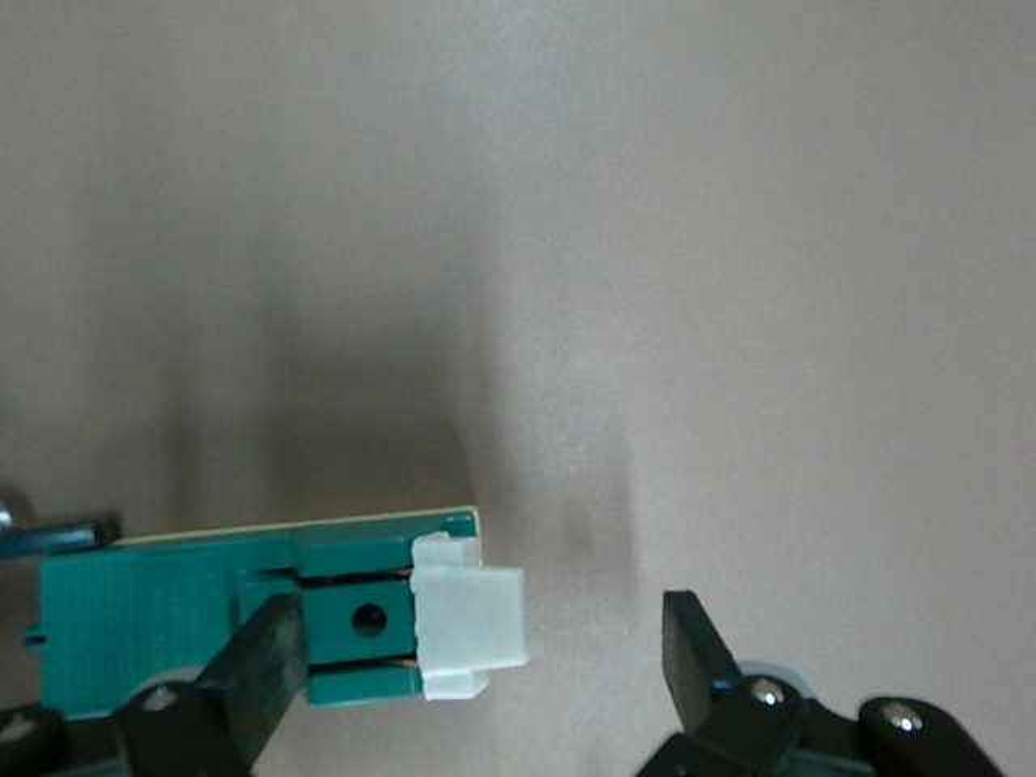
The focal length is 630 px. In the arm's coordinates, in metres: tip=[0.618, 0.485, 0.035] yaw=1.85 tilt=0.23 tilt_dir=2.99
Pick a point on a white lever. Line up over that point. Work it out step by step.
White lever: pixel (468, 622)
Going straight down, the gripper lands at: (481, 619)
Error right in the picture ~ -0.003 m
Error up in the picture ~ 0.003 m
Picture right, in the arm's axes = (cos(yaw), sin(yaw)) = (cos(1.85), sin(1.85)) = (-0.276, 0.961)
Picture up, in the arm's axes = (-sin(yaw), cos(yaw)) = (-0.961, -0.276)
Move = error right * picture right + error up * picture up = -0.003 * (-0.276, 0.961) + 0.003 * (-0.961, -0.276) = (-0.002, -0.004) m
New position = tip + move = (0.618, 0.485) + (-0.002, -0.004) = (0.616, 0.481) m
Length of the move = sqrt((-0.002)**2 + (-0.004)**2) = 0.004 m
Lined up before moving (within 0.02 m)? 0.004 < 0.02, so yes
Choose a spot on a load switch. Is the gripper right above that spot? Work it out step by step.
Load switch: pixel (196, 599)
Going straight down, the gripper lands at: (481, 619)
Error right in the picture ~ -0.077 m
Error up in the picture ~ 0.005 m
Picture right, in the arm's axes = (cos(yaw), sin(yaw)) = (cos(1.85), sin(1.85)) = (-0.276, 0.961)
Picture up, in the arm's axes = (-sin(yaw), cos(yaw)) = (-0.961, -0.276)
Move = error right * picture right + error up * picture up = -0.077 * (-0.276, 0.961) + 0.005 * (-0.961, -0.276) = (0.016, -0.075) m
New position = tip + move = (0.618, 0.485) + (0.016, -0.075) = (0.634, 0.410) m
Length of the move = sqrt(0.016**2 + (-0.075)**2) = 0.077 m
Lined up (within 0.02 m)? 0.077 >= 0.02, so no
